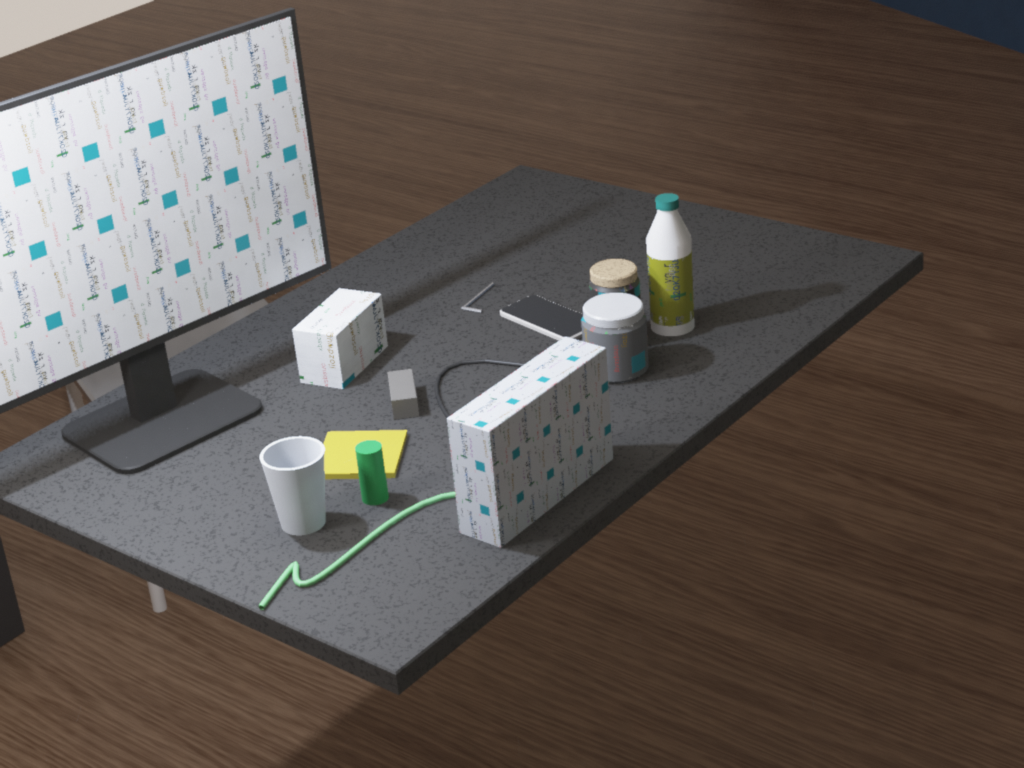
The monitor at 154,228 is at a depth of 2.23 meters.
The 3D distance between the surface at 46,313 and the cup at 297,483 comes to 0.39 meters.
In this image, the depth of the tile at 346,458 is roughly 2.20 meters.
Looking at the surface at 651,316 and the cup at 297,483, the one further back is the surface at 651,316.
